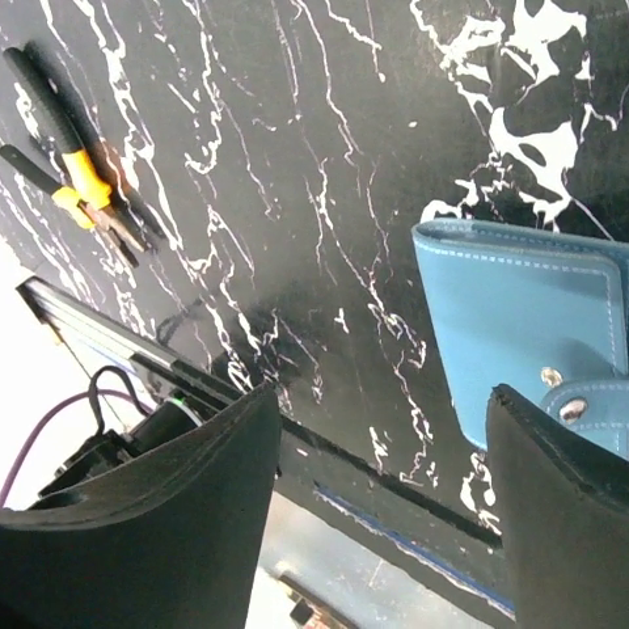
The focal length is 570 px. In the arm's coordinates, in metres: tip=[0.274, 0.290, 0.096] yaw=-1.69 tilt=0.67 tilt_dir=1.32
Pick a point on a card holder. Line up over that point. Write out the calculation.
Card holder: at (532, 291)
Where the gripper would land: (502, 268)
Offset right in the image ≈ 0.012 m
Offset up in the image ≈ -0.005 m
Image right, in the arm's axes = (cos(yaw), sin(yaw)) = (cos(-1.69), sin(-1.69)) = (-0.119, -0.993)
Image up, in the arm's axes = (-sin(yaw), cos(yaw)) = (0.993, -0.119)
Move = offset right * image right + offset up * image up = 0.012 * (-0.119, -0.993) + (-0.005) * (0.993, -0.119) = (-0.006, -0.011) m
Target = tip + move = (0.274, 0.290) + (-0.006, -0.011) = (0.268, 0.279) m
Length of the move = sqrt((-0.006)^2 + (-0.011)^2) = 0.013 m
Lined up already (within 0.02 m)? 0.013 < 0.02, so yes
